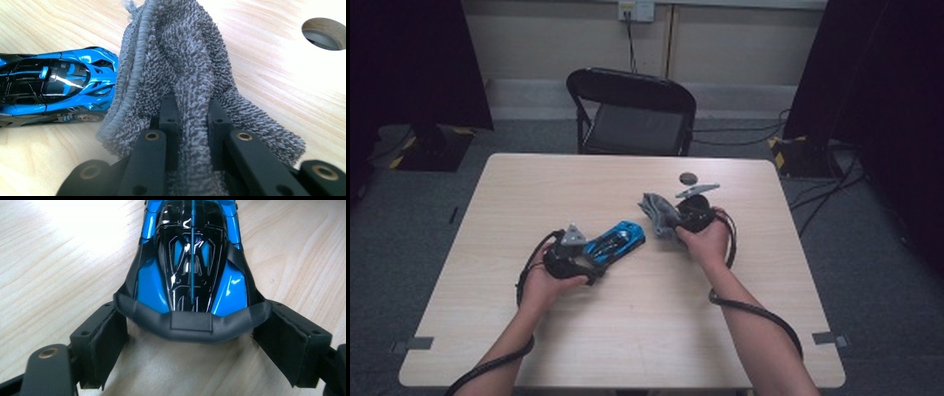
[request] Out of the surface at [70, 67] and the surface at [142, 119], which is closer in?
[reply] surface at [142, 119]
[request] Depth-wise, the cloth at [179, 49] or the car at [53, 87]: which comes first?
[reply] cloth
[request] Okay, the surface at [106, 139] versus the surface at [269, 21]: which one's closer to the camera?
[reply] surface at [106, 139]
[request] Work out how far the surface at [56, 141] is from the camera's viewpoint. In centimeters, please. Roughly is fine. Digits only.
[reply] 15
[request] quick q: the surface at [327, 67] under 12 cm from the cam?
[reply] no
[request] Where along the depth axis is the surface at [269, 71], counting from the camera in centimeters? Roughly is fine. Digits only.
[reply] 17
